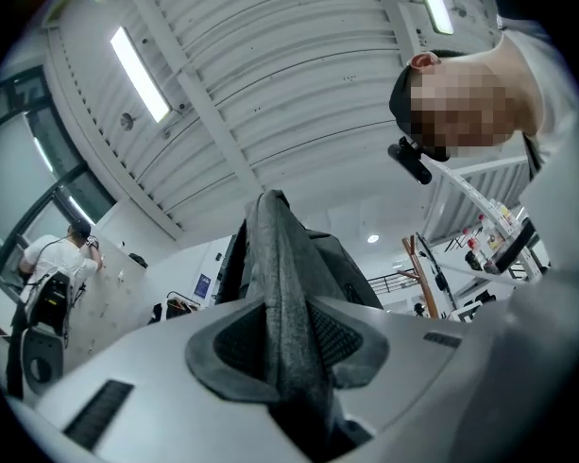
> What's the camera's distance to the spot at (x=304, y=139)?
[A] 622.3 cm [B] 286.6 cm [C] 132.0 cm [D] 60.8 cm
C
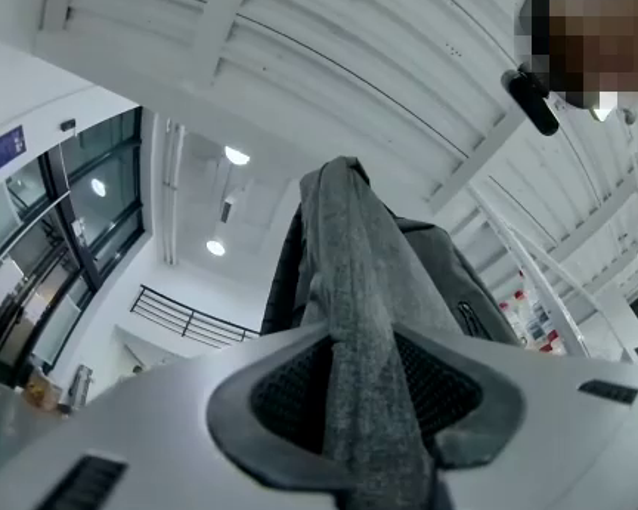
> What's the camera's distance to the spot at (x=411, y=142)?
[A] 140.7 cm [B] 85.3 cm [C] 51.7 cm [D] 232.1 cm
A
